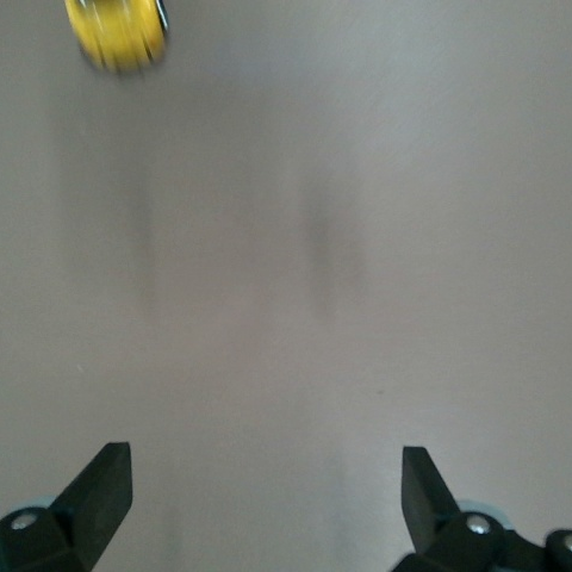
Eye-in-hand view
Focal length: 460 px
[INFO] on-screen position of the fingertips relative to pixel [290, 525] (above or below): above
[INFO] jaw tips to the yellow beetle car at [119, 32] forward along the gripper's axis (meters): 0.09
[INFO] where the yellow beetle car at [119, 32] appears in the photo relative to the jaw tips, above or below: above
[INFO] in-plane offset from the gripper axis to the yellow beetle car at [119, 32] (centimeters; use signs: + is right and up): [-8, 18]
